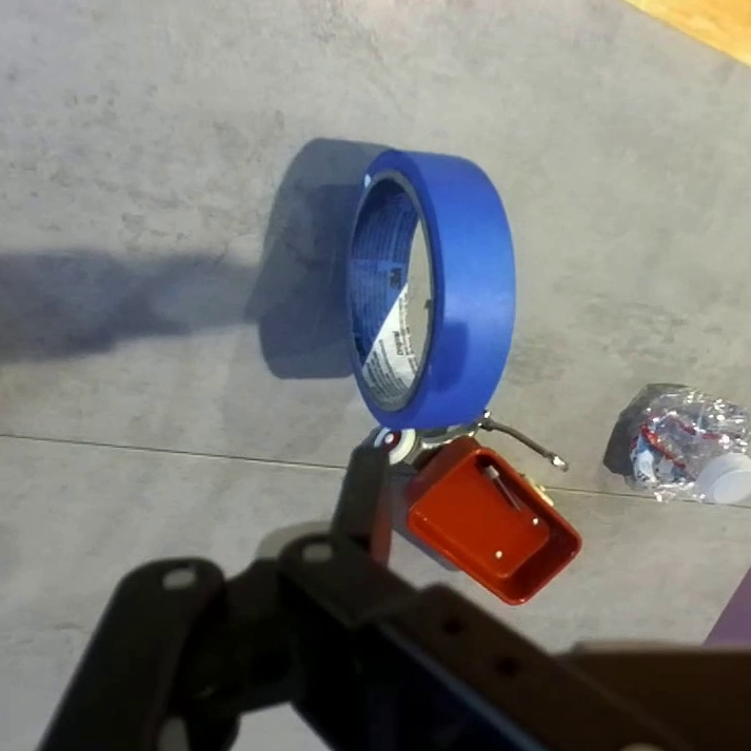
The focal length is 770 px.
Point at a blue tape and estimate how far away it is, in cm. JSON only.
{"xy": [428, 388], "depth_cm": 24.0}
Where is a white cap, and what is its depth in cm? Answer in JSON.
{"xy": [731, 477], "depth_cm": 37.5}
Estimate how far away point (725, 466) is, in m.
0.377
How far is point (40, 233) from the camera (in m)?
0.258
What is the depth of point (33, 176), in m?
0.250
